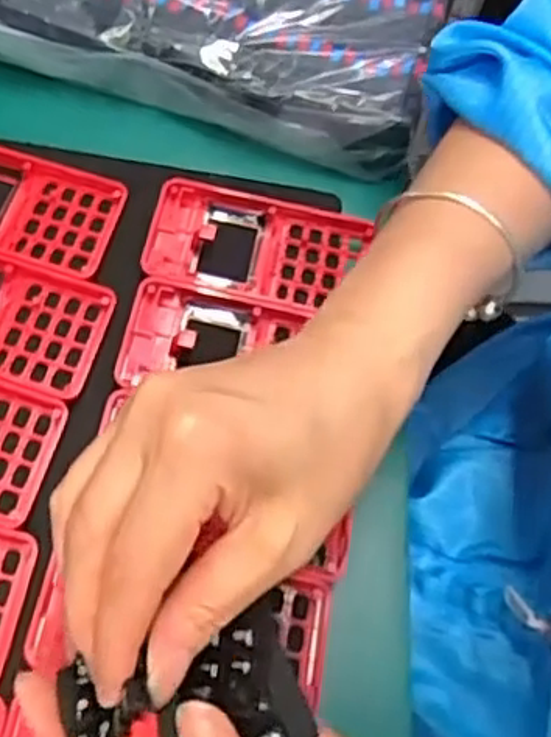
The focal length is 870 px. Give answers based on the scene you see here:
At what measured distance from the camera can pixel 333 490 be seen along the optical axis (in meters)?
0.295

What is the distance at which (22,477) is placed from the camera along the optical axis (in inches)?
16.56

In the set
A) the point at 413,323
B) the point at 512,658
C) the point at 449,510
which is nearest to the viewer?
the point at 413,323

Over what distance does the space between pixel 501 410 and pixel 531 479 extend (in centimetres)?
4.1

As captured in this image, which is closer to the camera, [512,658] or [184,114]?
[512,658]

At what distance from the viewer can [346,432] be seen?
299 millimetres

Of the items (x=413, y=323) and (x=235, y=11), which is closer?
(x=413, y=323)

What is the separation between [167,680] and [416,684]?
19.4 cm

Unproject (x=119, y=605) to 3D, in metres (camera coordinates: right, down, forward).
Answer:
(-0.048, 0.069, 0.281)

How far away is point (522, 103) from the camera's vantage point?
1.202ft

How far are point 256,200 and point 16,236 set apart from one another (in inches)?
5.30

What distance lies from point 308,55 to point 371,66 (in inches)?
1.46

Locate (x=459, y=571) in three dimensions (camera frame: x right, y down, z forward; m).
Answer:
(0.091, 0.097, 0.485)

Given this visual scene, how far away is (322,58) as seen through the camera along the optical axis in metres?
0.494

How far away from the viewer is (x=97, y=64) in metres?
0.495

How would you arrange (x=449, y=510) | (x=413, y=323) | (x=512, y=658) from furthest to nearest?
(x=449, y=510) > (x=512, y=658) > (x=413, y=323)

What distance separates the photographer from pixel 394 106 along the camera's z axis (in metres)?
0.483

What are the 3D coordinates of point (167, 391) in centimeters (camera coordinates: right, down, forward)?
(-3.5, 0.6, 28.3)

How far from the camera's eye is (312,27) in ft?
1.642

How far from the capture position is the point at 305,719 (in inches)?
12.77

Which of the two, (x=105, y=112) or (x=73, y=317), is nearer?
(x=73, y=317)

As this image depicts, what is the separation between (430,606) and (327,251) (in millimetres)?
186

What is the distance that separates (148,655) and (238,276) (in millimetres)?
229
